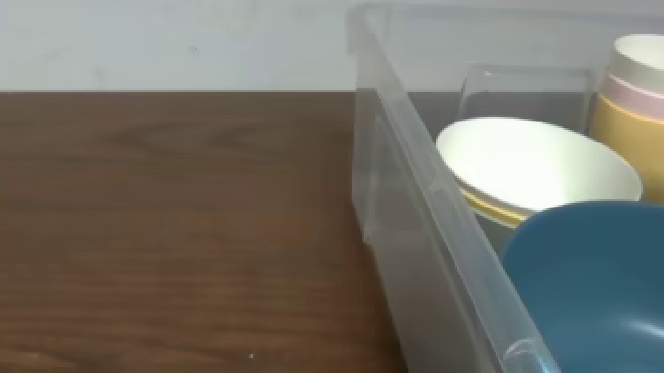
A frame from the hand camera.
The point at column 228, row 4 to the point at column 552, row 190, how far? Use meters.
I'd say 0.322 m.

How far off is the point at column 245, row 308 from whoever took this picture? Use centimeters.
I'd estimate 35.6 cm.

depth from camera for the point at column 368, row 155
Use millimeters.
389 mm from the camera.

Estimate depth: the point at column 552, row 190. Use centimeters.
That's 40.2 cm.

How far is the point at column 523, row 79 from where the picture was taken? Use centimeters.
It's roughly 45.8 cm from the lens.

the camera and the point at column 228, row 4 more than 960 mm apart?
No.

